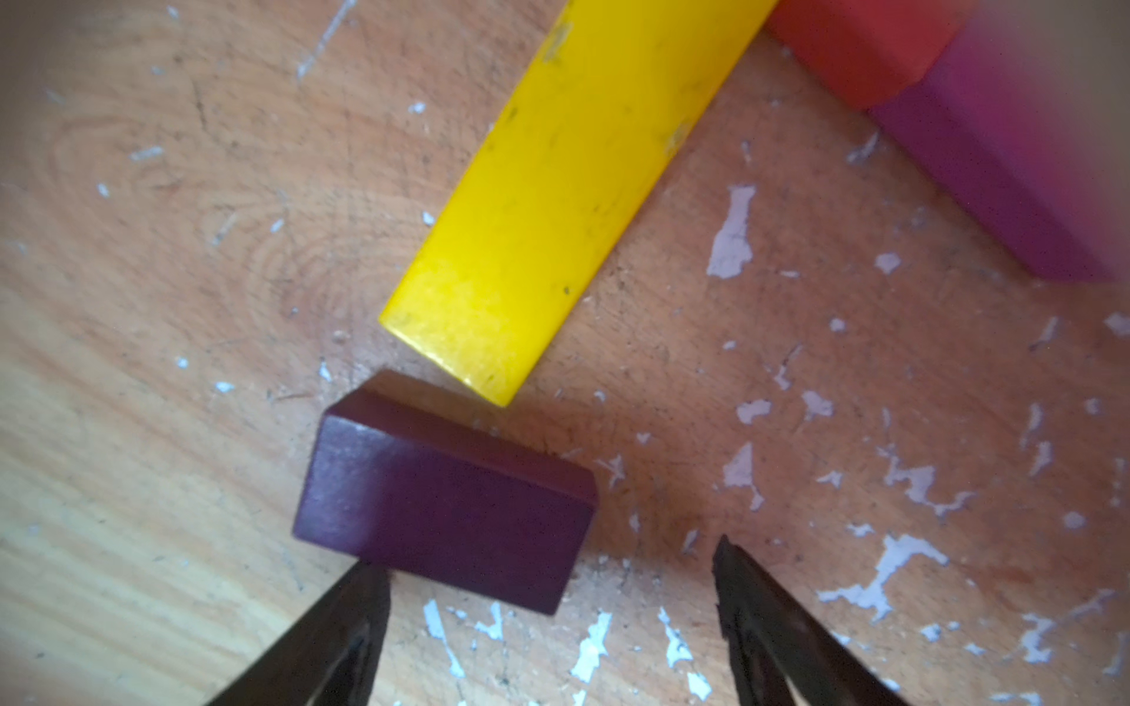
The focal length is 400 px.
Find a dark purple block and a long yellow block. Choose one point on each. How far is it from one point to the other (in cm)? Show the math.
Dark purple block: pixel (425, 496), depth ≈ 8.2 cm
Long yellow block: pixel (633, 62), depth ≈ 7.2 cm
Difference across the image ≈ 8.7 cm
Depth difference = 8.2 − 7.2 = 1.0 cm
Distance = √(difference across the image² + depth difference²) = √(8.7² + 1.0²) = 8.8 cm
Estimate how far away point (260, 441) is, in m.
0.09
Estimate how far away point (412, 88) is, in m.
0.08
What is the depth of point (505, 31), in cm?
8.3
